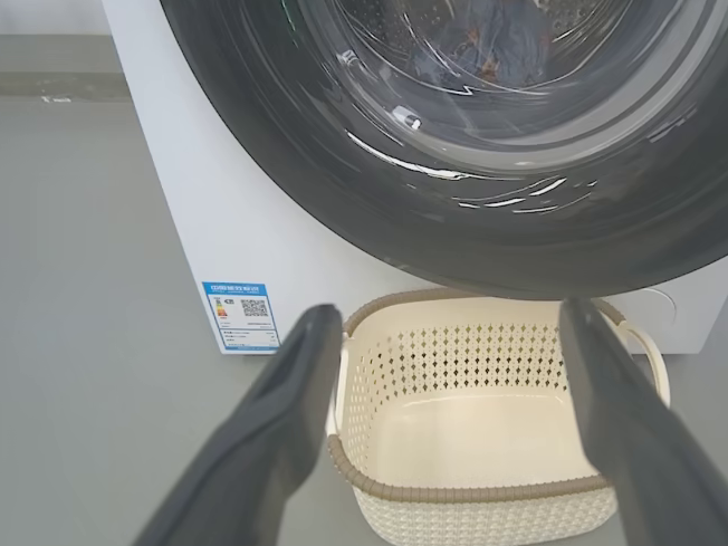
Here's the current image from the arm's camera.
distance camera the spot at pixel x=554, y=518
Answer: That's 409 mm.
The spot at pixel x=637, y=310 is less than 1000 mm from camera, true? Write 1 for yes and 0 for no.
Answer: 1
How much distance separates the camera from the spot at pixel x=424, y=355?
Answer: Roughly 587 mm from the viewpoint.
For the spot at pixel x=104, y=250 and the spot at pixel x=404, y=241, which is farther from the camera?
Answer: The spot at pixel x=104, y=250 is farther.
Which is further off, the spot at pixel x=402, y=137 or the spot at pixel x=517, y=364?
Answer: The spot at pixel x=517, y=364 is more distant.
